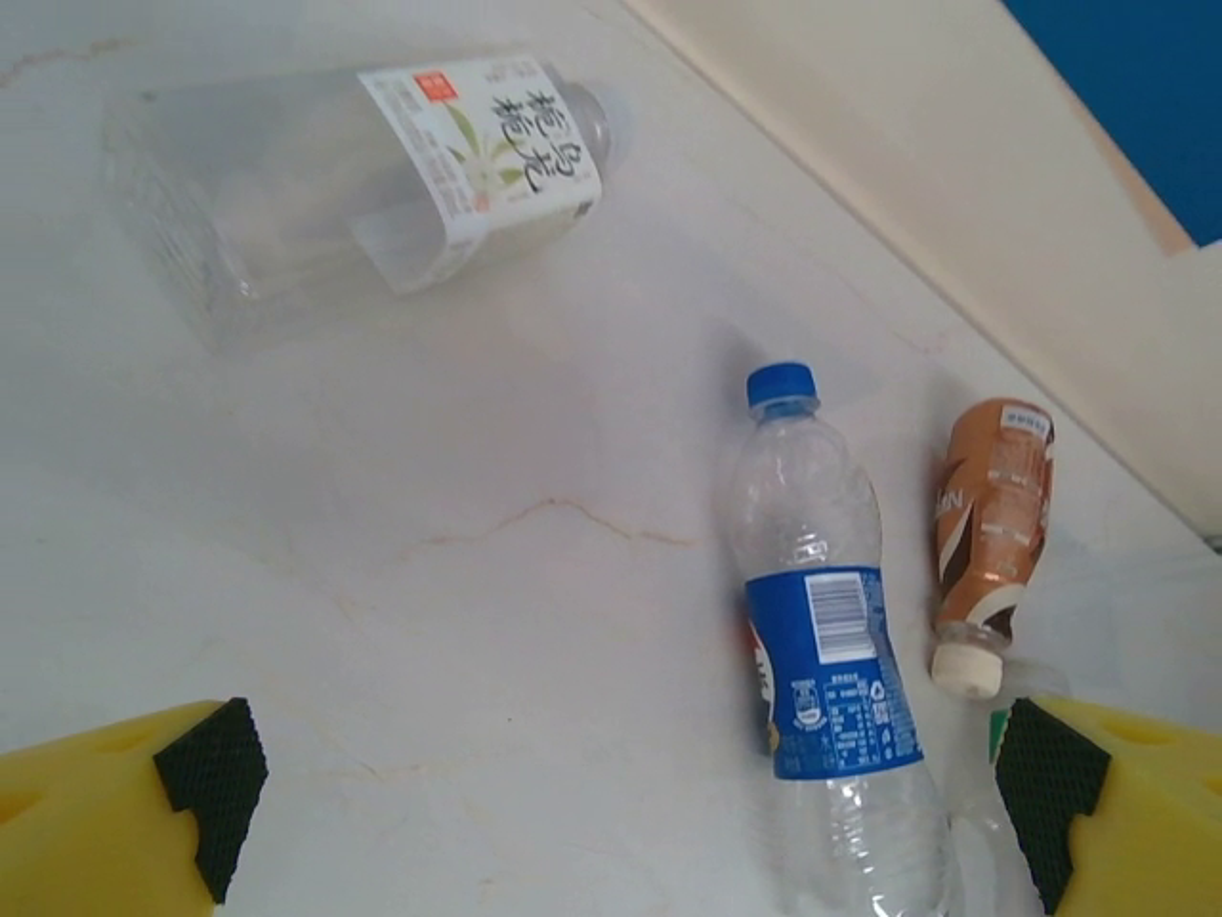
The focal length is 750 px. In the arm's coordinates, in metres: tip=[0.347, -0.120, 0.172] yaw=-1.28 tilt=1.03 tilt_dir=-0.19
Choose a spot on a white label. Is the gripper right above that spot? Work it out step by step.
White label: pixel (489, 134)
Spot straight below the gripper: (288, 765)
Error right in the image: about 0.020 m
Error up in the image: about 0.199 m
Image right, in the arm's axes = (cos(yaw), sin(yaw)) = (cos(-1.28), sin(-1.28)) = (0.287, -0.958)
Image up, in the arm's axes = (-sin(yaw), cos(yaw)) = (0.958, 0.287)
Move = error right * image right + error up * image up = 0.020 * (0.287, -0.958) + 0.199 * (0.958, 0.287) = (0.196, 0.038) m
New position = tip + move = (0.347, -0.120) + (0.196, 0.038) = (0.543, -0.082) m
Distance to move = sqrt(0.196^2 + 0.038^2) = 0.200 m
Lined up (within 0.02 m)? 0.200 >= 0.02, so no
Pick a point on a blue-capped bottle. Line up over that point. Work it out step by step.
Blue-capped bottle: pixel (863, 831)
Spot straight below the gripper: (288, 765)
Error right in the image: about 0.190 m
Error up in the image: about -0.022 m
Image right, in the arm's axes = (cos(yaw), sin(yaw)) = (cos(-1.28), sin(-1.28)) = (0.287, -0.958)
Image up, in the arm's axes = (-sin(yaw), cos(yaw)) = (0.958, 0.287)
Move = error right * image right + error up * image up = 0.190 * (0.287, -0.958) + (-0.022) * (0.958, 0.287) = (0.033, -0.188) m
New position = tip + move = (0.347, -0.120) + (0.033, -0.188) = (0.380, -0.308) m
Distance to move = sqrt(0.033^2 + (-0.188)^2) = 0.191 m
Already lined up (within 0.02 m)? 0.191 >= 0.02, so no
